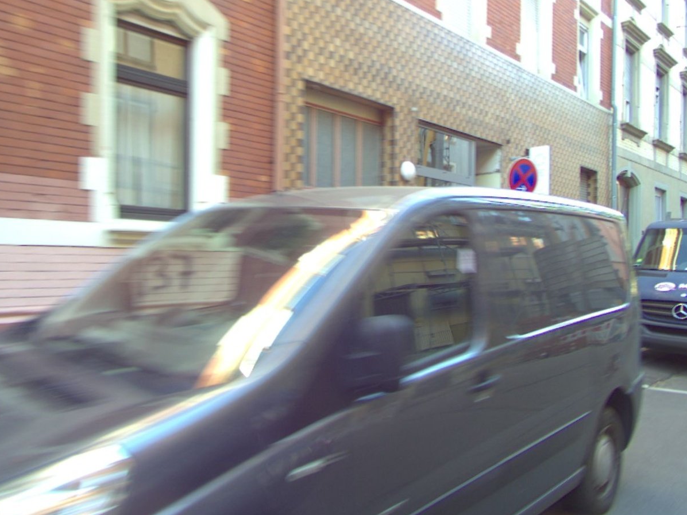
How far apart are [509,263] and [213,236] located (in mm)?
1379

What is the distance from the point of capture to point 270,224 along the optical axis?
2376mm

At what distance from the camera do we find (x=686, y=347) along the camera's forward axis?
29.6 ft

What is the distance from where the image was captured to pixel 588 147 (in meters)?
14.7

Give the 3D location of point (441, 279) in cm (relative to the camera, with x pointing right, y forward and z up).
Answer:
(47, 295, -11)

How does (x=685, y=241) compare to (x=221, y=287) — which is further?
(x=685, y=241)

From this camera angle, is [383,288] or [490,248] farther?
[383,288]

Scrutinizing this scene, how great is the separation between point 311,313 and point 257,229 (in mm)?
1083

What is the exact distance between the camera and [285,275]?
2.01 metres

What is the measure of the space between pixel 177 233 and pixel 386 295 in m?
1.09

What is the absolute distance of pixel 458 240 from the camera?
2.76 meters

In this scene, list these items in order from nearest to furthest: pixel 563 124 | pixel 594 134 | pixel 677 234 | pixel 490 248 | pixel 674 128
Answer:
pixel 490 248 → pixel 677 234 → pixel 563 124 → pixel 594 134 → pixel 674 128

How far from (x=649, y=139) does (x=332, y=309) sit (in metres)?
17.9

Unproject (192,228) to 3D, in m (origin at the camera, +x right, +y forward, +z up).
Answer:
(-0.75, 2.73, 0.14)

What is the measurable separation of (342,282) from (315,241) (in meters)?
1.16

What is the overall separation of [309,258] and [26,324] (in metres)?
1.51

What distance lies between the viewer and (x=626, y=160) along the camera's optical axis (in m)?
16.9

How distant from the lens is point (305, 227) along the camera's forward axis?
2322 millimetres

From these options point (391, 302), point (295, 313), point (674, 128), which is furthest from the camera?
point (674, 128)

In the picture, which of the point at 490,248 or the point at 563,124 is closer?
the point at 490,248

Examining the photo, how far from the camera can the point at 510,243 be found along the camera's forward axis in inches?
113

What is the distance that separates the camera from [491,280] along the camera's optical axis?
8.73ft

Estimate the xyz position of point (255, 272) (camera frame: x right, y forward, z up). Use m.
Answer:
(-0.32, 2.04, -0.05)
